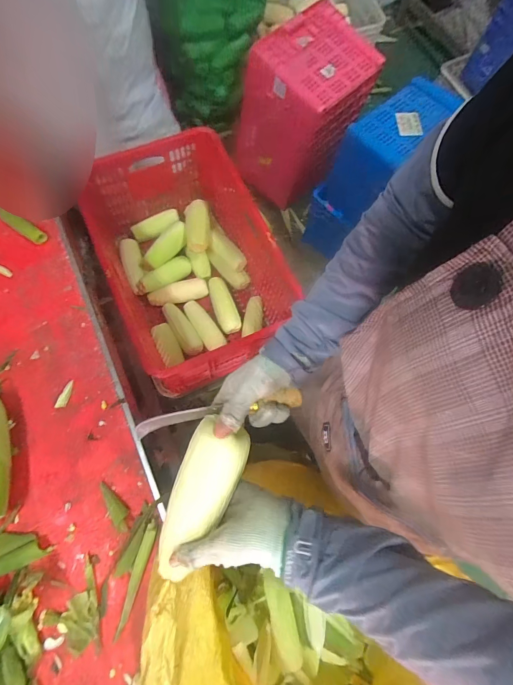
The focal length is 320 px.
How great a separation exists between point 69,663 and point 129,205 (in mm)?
1064

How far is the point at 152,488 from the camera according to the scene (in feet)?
1.708

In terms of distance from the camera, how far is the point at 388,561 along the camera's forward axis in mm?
293

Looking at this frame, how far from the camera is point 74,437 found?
53.3cm

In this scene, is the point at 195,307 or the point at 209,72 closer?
the point at 195,307

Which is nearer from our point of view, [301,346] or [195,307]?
[301,346]

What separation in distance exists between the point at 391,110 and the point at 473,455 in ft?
3.731

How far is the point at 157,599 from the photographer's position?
1.377ft

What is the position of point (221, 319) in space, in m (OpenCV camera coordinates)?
(-0.115, -0.072, 1.016)

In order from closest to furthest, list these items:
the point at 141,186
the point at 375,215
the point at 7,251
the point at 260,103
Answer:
the point at 375,215
the point at 7,251
the point at 141,186
the point at 260,103

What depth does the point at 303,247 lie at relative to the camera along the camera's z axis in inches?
56.87

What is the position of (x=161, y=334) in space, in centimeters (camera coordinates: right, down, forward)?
(-29.0, -2.3, 95.6)

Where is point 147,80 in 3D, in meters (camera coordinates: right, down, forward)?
(-0.402, -0.949, 1.161)

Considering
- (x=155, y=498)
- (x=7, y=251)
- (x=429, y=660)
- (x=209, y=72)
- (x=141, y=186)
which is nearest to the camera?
(x=429, y=660)

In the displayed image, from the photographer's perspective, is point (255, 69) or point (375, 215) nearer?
point (375, 215)

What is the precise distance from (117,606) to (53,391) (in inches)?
14.12

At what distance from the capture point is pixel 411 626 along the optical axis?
0.257 metres

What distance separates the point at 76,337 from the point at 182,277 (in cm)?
48.8

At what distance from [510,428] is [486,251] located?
92 millimetres

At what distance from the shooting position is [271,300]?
0.938 metres

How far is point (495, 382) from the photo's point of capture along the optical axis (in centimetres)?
17.7

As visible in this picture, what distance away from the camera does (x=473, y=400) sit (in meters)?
0.185
